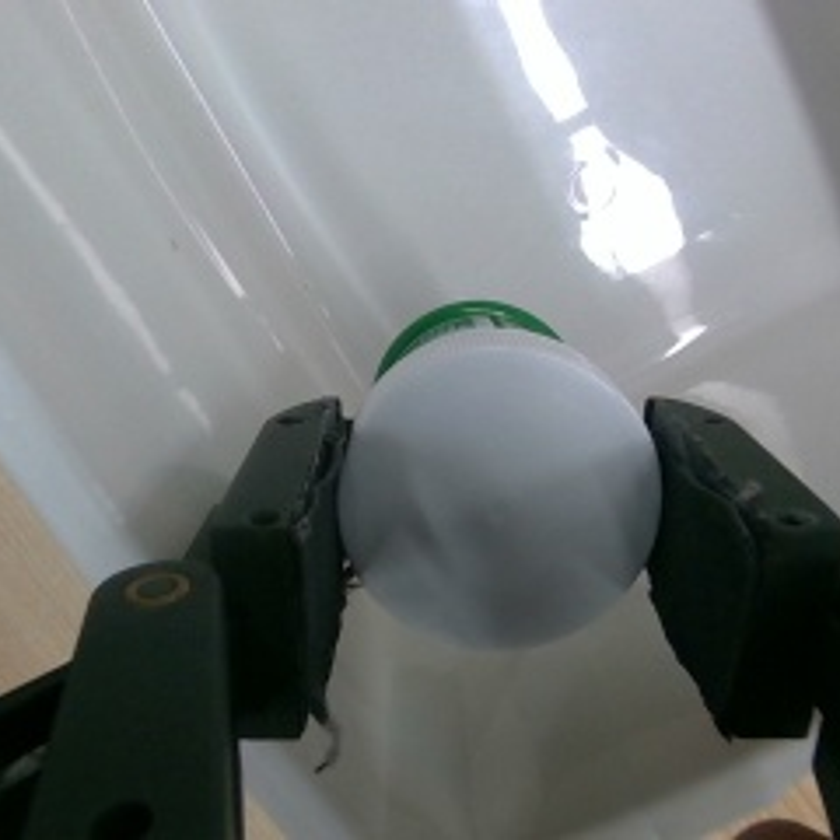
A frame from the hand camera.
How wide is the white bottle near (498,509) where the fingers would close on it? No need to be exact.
About 4 cm, judging by the image.
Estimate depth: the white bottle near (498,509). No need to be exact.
The white bottle near (498,509) sits about 9 cm away.
